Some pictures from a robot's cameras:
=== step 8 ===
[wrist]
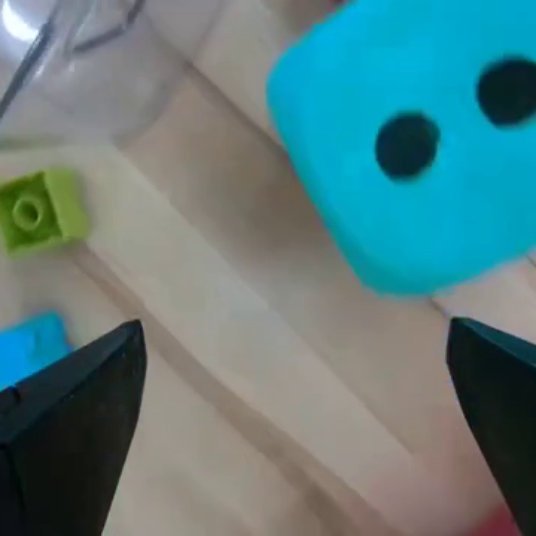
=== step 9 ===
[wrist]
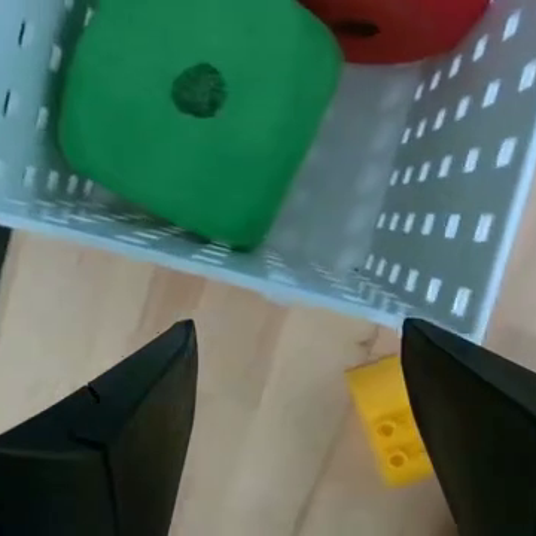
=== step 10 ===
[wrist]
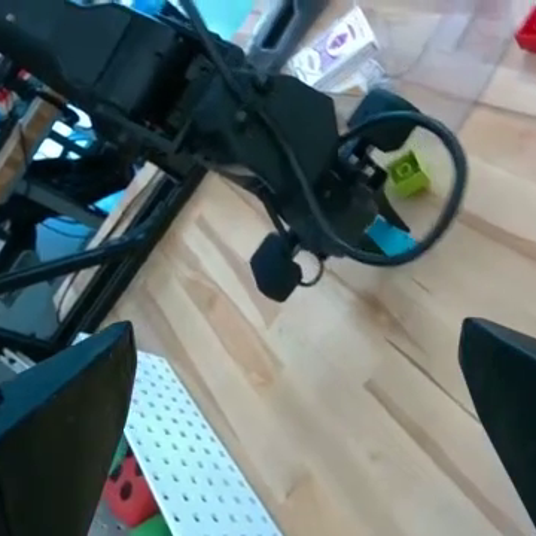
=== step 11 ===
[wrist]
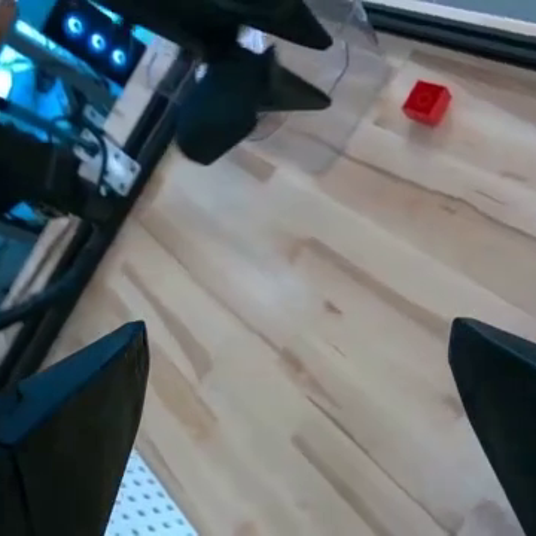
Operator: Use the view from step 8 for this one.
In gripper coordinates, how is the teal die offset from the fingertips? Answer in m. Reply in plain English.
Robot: For the jaws to reach the teal die, they need to travel 0.038 metres right, 0.040 metres up and 0.028 metres forward.
